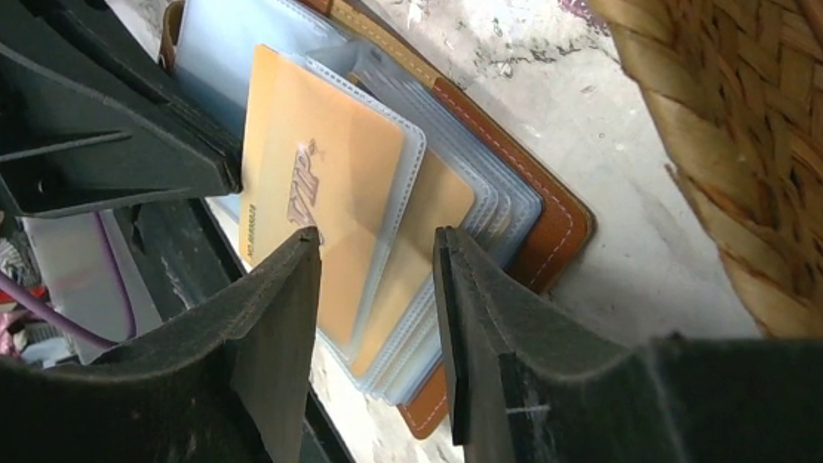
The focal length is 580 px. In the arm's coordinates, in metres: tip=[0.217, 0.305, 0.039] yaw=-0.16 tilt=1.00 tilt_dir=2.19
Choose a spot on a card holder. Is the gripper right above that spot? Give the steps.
Card holder: pixel (562, 232)
Where the gripper would land: (410, 232)
Error right in the image ≈ 0.038 m
Error up in the image ≈ 0.006 m
Image right, in the arm's axes = (cos(yaw), sin(yaw)) = (cos(-0.16), sin(-0.16)) = (0.987, -0.159)
Image up, in the arm's axes = (-sin(yaw), cos(yaw)) = (0.159, 0.987)
Move = error right · image right + error up · image up = 0.038 · (0.987, -0.159) + 0.006 · (0.159, 0.987) = (0.038, 0.000) m
Goal = tip + move = (0.217, 0.305) + (0.038, 0.000) = (0.255, 0.305) m
Distance to move = √(0.038² + 0.000²) = 0.038 m
Lined up (within 0.02 m)? 0.038 ≥ 0.02, so no
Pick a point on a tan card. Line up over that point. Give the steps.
Tan card: pixel (325, 172)
Where the gripper would land: (410, 232)
Error right in the image ≈ -0.025 m
Error up in the image ≈ 0.014 m
Image right, in the arm's axes = (cos(yaw), sin(yaw)) = (cos(-0.16), sin(-0.16)) = (0.987, -0.159)
Image up, in the arm's axes = (-sin(yaw), cos(yaw)) = (0.159, 0.987)
Move = error right · image right + error up · image up = -0.025 · (0.987, -0.159) + 0.014 · (0.159, 0.987) = (-0.022, 0.018) m
Goal = tip + move = (0.217, 0.305) + (-0.022, 0.018) = (0.195, 0.323) m
Distance to move = √((-0.022)² + 0.018²) = 0.028 m
Already lined up (within 0.02 m)? 0.028 ≥ 0.02, so no
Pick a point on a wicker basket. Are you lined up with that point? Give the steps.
Wicker basket: pixel (749, 192)
Where the gripper would land: (410, 232)
Error right in the image ≈ 0.093 m
Error up in the image ≈ 0.038 m
Image right, in the arm's axes = (cos(yaw), sin(yaw)) = (cos(-0.16), sin(-0.16)) = (0.987, -0.159)
Image up, in the arm's axes = (-sin(yaw), cos(yaw)) = (0.159, 0.987)
Move = error right · image right + error up · image up = 0.093 · (0.987, -0.159) + 0.038 · (0.159, 0.987) = (0.098, 0.023) m
Goal = tip + move = (0.217, 0.305) + (0.098, 0.023) = (0.315, 0.328) m
Distance to move = √(0.098² + 0.023²) = 0.101 m
Lined up (within 0.02 m)? 0.101 ≥ 0.02, so no
